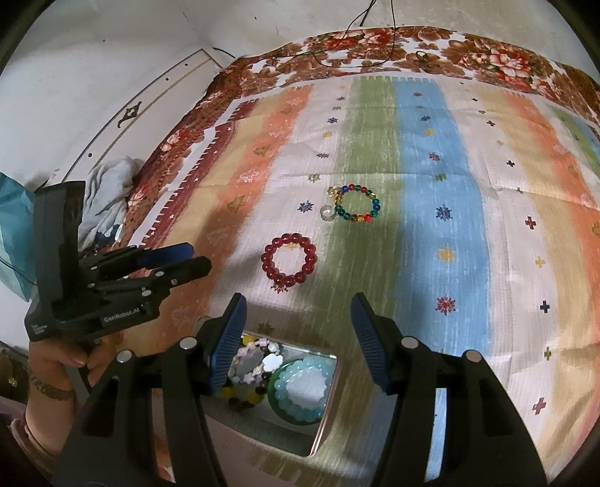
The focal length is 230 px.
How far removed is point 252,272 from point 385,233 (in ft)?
0.575

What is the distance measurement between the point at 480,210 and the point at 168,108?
3.645 feet

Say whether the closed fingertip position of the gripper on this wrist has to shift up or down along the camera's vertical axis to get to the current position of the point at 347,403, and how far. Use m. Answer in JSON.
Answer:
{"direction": "down", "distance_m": 0.120}

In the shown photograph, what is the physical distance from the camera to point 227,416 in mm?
172

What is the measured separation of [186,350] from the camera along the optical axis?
0.071 m

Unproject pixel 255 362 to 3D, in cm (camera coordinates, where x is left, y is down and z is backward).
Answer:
(4.9, 13.5, -23.0)

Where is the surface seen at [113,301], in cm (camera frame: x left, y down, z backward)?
(11.9, 3.7, -10.8)

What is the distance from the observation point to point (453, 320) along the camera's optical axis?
186 millimetres

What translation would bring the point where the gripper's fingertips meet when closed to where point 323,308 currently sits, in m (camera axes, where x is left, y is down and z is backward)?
(-0.025, 0.036, -0.116)

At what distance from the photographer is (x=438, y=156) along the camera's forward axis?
0.296m

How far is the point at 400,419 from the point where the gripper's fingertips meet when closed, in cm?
9.0

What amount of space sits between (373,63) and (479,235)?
2.138 ft

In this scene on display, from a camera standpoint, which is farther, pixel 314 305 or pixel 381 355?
pixel 314 305

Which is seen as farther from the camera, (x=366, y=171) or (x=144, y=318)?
(x=366, y=171)

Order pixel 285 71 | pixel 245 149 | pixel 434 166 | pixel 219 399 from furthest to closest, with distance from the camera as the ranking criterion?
1. pixel 285 71
2. pixel 245 149
3. pixel 434 166
4. pixel 219 399

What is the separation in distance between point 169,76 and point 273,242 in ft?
3.432

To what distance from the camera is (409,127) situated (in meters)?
0.349

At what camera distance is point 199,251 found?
0.347 meters

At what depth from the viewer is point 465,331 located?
0.174 meters

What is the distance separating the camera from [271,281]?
11.12 inches

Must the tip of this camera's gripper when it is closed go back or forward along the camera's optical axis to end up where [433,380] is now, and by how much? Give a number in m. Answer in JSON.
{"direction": "back", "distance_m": 0.075}

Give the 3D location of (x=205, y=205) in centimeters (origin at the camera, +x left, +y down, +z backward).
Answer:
(18.2, -7.1, -41.4)

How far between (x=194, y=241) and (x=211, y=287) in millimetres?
108

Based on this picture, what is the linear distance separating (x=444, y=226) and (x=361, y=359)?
0.601 ft

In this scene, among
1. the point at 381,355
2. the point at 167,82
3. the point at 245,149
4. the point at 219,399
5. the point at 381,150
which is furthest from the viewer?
the point at 167,82

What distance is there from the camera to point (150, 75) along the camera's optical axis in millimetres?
660

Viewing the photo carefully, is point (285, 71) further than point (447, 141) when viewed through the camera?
Yes
